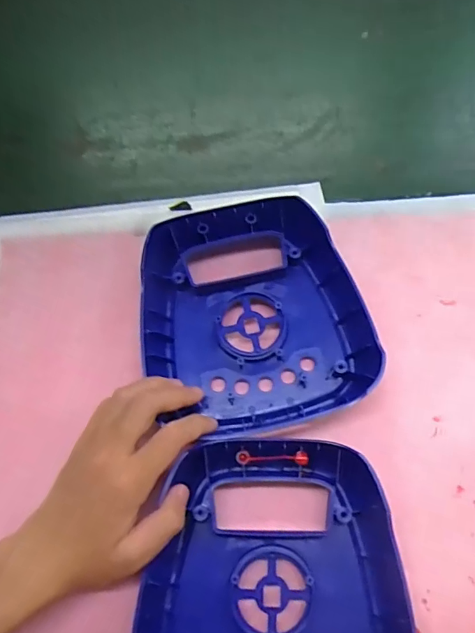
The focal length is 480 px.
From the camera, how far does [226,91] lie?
49.6 cm

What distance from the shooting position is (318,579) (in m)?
0.31

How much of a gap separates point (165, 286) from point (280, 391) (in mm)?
126

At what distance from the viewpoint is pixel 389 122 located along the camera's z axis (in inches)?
18.86

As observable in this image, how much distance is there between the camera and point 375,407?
1.180 ft

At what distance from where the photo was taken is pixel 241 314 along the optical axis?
377 millimetres

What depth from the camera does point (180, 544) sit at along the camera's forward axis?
1.053 feet

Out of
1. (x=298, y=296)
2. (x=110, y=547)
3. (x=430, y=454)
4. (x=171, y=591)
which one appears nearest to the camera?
(x=110, y=547)

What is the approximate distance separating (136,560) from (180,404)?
97 mm

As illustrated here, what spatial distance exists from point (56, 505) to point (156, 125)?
0.37 m

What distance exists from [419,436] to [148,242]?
9.90 inches

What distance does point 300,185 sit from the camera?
1.445 ft

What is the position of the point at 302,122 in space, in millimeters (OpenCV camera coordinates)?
(65, -194, 481)

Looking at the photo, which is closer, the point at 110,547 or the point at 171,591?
the point at 110,547

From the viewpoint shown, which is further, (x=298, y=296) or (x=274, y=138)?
(x=274, y=138)

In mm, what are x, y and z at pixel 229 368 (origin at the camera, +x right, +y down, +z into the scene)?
(-6, 40, 368)

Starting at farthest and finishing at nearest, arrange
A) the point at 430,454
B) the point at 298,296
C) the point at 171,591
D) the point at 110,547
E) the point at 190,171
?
1. the point at 190,171
2. the point at 298,296
3. the point at 430,454
4. the point at 171,591
5. the point at 110,547

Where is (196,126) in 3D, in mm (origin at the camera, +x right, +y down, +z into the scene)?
(-42, -191, 485)

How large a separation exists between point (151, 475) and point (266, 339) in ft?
0.45

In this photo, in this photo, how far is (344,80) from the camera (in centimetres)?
50.4

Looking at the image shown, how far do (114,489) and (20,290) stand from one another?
20.2 cm

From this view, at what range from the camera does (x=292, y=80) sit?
0.50m
